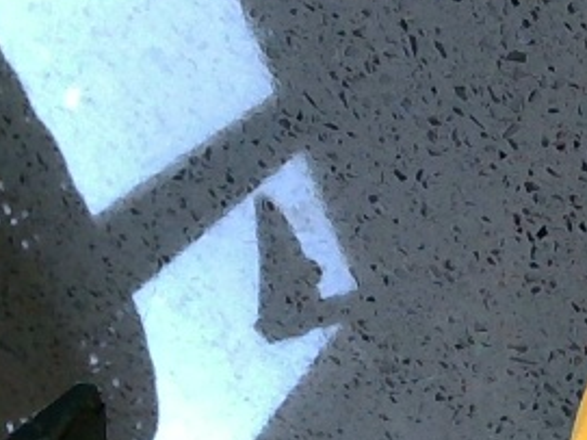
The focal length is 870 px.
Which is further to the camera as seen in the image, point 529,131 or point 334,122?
point 334,122

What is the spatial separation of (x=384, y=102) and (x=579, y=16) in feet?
0.14

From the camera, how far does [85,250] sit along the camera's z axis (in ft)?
0.78

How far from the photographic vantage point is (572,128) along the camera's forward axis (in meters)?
0.16

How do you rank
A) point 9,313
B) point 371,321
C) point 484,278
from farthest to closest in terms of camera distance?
point 9,313
point 371,321
point 484,278

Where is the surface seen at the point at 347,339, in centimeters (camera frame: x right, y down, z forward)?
(1.3, 2.9, 20.7)

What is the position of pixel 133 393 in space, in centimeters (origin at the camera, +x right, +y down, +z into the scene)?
(-4.6, 5.0, 25.6)

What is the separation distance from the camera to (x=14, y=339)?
27.1cm

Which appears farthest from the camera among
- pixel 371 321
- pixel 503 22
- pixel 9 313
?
pixel 9 313

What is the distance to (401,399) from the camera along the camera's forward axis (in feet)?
0.68

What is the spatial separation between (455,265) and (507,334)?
0.064ft

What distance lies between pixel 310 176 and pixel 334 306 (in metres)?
0.03

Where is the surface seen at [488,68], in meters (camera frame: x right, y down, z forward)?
(0.037, -0.029, 0.159)

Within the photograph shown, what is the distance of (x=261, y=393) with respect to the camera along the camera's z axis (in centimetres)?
23.0

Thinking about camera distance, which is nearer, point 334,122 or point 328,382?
point 334,122

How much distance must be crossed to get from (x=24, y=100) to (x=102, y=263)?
0.05 meters

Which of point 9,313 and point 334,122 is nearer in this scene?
point 334,122

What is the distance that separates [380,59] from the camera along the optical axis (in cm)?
16.9

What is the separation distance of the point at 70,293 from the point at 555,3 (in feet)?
0.52

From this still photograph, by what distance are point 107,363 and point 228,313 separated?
0.05m

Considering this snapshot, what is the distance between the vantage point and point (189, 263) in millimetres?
221

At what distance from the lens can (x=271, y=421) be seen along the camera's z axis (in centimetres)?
23.3

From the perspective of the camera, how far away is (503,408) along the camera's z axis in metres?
0.19
